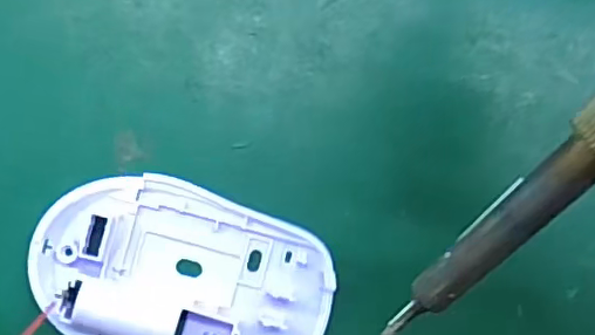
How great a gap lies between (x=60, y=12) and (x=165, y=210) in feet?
0.243

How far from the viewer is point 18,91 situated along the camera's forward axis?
0.705 ft

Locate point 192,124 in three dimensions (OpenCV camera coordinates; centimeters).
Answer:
(-3.6, -1.4, 22.3)

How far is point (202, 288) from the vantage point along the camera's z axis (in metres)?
0.216

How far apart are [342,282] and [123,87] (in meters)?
0.099

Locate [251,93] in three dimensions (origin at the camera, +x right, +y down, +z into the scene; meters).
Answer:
(-0.016, -0.025, 0.227)

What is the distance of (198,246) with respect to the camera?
0.714ft

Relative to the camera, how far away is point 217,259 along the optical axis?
21.8 cm

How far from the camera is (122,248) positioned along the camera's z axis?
0.697ft

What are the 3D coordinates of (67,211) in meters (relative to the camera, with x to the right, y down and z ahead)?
(-0.074, 0.014, 0.207)

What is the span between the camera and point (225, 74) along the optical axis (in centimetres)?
22.6

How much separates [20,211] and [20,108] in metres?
0.034

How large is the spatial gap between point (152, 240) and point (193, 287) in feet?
0.068

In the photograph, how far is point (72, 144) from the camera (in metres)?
0.216

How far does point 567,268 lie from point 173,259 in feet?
0.458

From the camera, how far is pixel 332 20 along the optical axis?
0.231 m

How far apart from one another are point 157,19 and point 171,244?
0.075m

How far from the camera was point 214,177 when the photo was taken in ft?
0.731
